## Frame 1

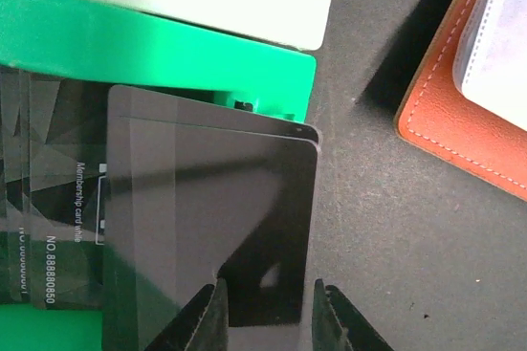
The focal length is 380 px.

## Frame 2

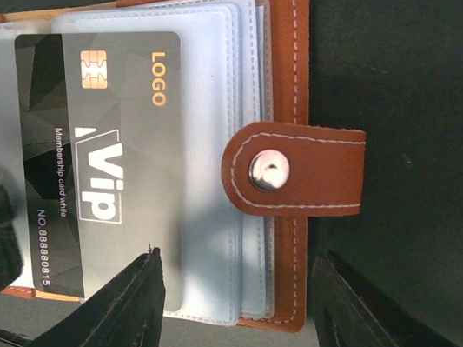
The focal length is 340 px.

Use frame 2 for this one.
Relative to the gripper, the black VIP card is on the left.
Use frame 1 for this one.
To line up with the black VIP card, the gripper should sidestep left.
